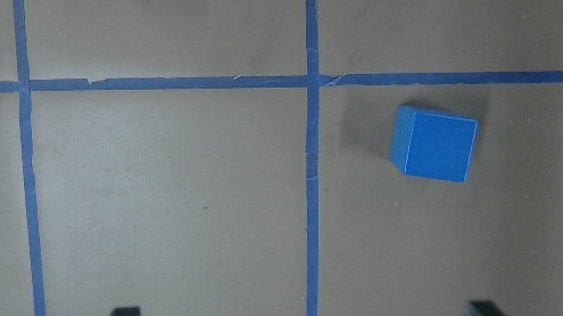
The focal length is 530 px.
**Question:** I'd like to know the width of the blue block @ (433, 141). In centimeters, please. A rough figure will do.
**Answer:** 6

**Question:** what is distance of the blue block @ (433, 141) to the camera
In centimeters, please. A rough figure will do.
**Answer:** 39

